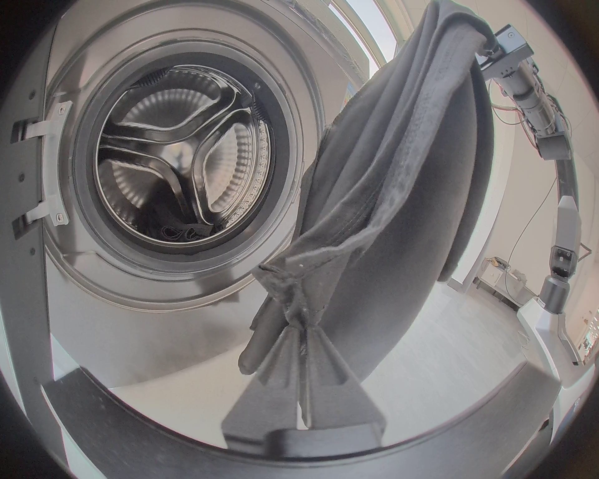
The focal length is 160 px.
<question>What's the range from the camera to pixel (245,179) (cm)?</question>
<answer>~52.6cm</answer>
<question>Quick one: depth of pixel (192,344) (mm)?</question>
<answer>~254mm</answer>
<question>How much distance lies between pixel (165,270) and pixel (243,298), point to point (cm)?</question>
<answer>~17.0cm</answer>
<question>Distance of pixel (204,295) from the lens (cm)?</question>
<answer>~25.0cm</answer>
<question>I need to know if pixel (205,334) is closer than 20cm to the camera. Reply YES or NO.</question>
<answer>NO</answer>
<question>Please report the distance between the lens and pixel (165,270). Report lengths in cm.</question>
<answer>~18.7cm</answer>
